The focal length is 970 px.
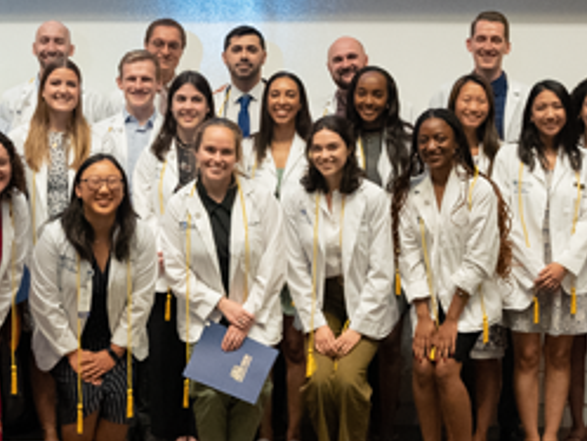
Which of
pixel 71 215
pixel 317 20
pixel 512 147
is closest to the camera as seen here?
pixel 71 215

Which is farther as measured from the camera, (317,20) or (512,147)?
(317,20)

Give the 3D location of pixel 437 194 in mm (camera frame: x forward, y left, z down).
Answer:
(3735, -552, -100)

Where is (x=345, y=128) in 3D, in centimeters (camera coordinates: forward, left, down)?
(366, -20, -35)

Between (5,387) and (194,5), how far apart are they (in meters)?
2.33

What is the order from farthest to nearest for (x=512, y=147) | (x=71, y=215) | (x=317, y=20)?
(x=317, y=20) → (x=512, y=147) → (x=71, y=215)

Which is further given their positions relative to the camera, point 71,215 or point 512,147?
point 512,147

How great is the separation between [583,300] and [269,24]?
228cm

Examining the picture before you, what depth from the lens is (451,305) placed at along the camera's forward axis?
12.1 ft

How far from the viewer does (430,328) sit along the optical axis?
12.2 ft

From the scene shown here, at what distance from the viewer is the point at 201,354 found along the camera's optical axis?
3.53 meters

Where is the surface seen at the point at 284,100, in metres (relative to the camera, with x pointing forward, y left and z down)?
(3.81, 0.04, -0.47)

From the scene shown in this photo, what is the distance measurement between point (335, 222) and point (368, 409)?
2.31 ft

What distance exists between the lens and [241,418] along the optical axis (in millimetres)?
3589

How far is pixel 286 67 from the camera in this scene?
17.2 feet

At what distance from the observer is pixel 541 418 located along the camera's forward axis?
15.9ft

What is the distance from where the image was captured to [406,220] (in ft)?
12.2

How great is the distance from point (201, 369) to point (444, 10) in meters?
2.59

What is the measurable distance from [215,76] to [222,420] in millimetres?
2271

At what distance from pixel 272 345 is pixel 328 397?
0.93 ft

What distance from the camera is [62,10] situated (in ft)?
16.9

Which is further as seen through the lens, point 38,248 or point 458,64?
point 458,64

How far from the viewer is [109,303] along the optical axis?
3.45 meters
